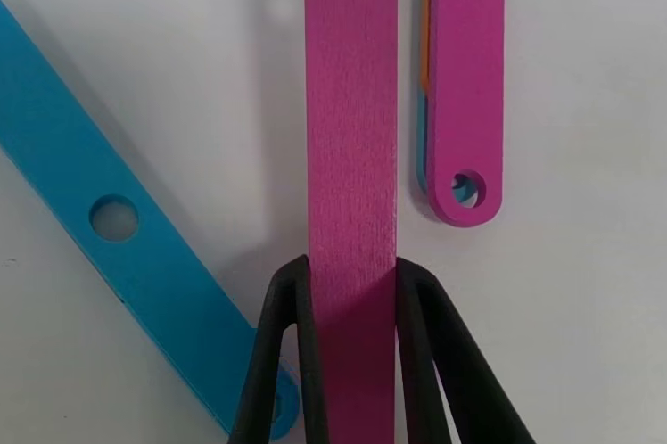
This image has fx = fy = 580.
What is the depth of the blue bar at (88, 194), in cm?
12.0
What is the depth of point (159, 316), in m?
0.124
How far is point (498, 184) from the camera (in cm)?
14.6
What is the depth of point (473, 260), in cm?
15.2
